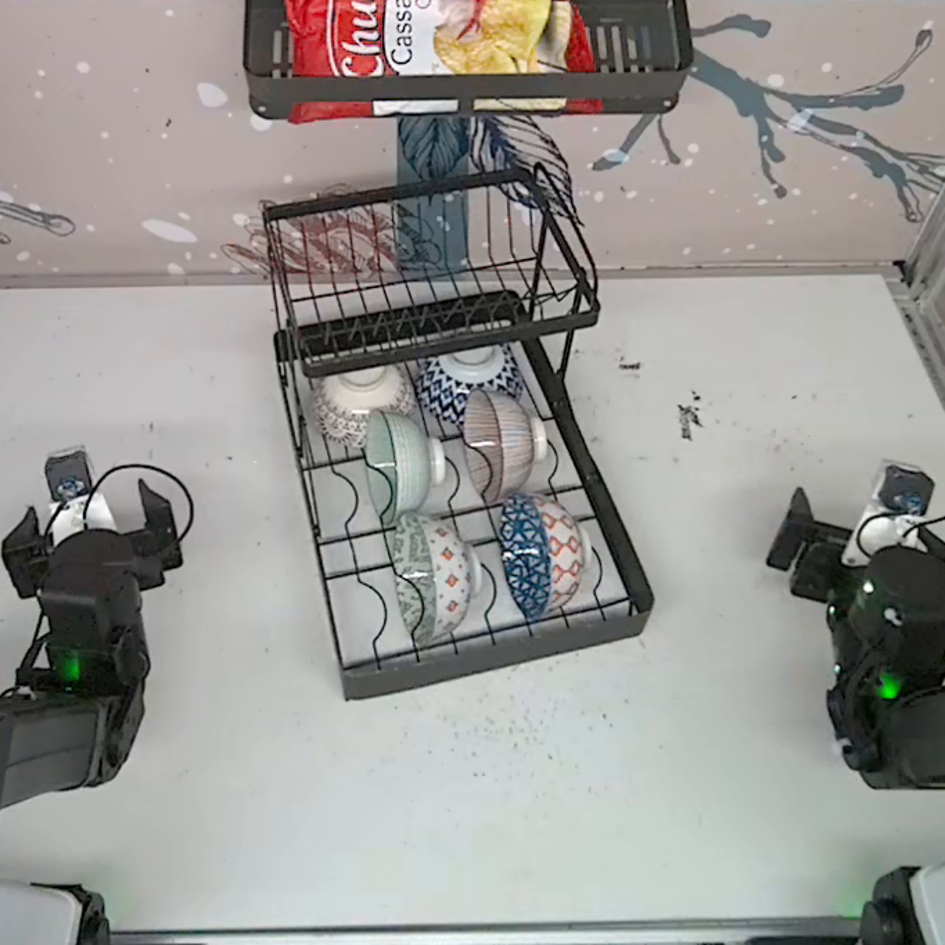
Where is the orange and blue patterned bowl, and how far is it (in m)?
(449, 380), 1.048 m
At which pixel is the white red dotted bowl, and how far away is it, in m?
(356, 398), 1.033 m
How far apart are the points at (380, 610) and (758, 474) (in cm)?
42.1
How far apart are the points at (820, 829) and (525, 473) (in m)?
0.39
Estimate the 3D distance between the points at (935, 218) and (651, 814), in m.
0.79
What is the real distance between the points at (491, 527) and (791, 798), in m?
0.35
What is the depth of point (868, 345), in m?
1.18
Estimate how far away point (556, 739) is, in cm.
87.9
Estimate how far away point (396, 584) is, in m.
0.96
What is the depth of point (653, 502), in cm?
104.8
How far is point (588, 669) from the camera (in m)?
0.92
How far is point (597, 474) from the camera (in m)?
0.97
